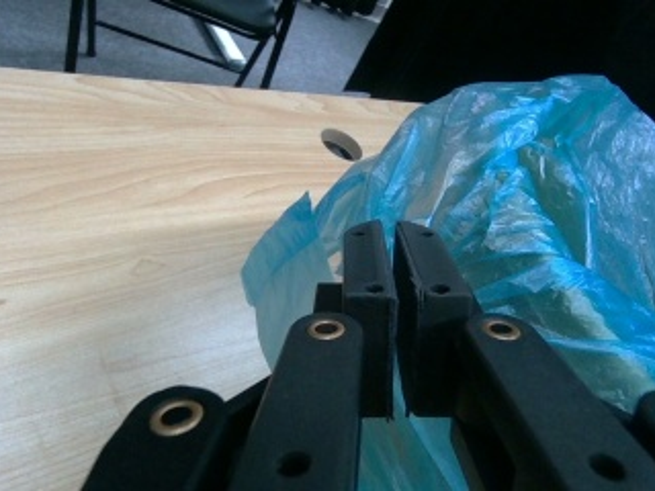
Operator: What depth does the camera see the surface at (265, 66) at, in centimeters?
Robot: 174.5 centimeters
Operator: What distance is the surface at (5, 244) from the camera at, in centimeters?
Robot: 25.3 centimeters
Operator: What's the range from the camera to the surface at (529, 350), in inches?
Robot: 2.6 inches
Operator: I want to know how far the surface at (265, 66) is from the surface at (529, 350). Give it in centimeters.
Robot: 184.6 centimeters
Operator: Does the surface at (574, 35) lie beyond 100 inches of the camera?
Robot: no
